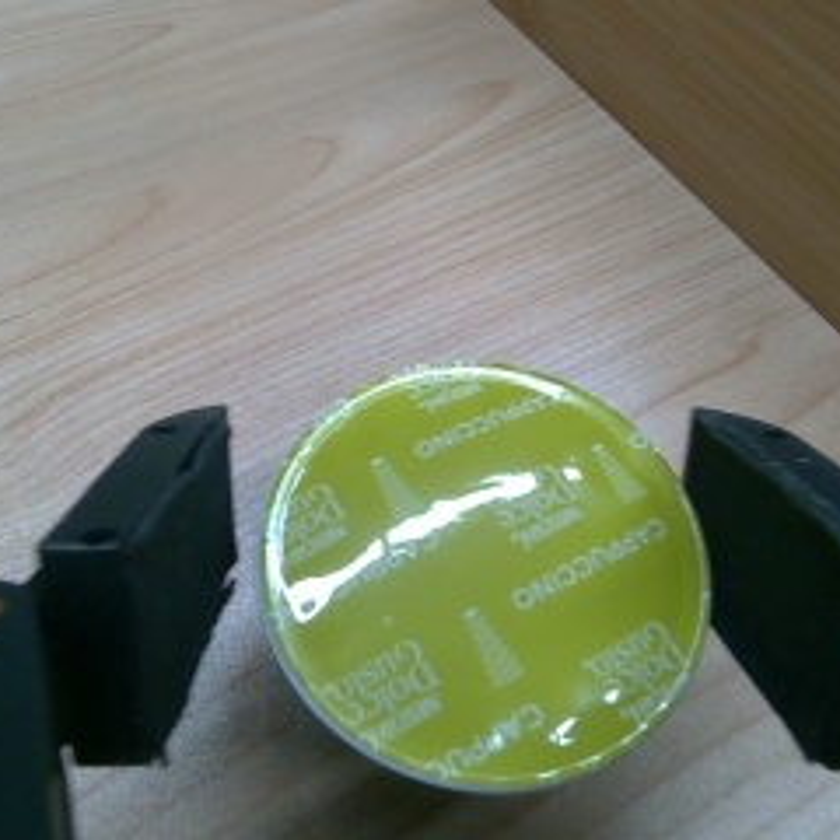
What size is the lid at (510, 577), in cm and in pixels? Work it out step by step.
Actual size ≈ 4.5 cm
Edges: (264, 577), (705, 577)
Size in the image = 705 − 264 = 441 px
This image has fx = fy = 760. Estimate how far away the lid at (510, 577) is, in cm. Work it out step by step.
Depth = focal length × actual size ÷ size in the image = 760 × 4.5 ÷ 441 = 7.8 cm
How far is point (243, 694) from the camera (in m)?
0.12
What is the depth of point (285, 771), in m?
0.11
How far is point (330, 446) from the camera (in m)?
0.08
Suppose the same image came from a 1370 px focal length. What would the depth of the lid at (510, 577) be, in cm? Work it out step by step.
Depth = focal length × actual size ÷ size in the image = 1370 × 4.5 ÷ 441 = 14.0 cm
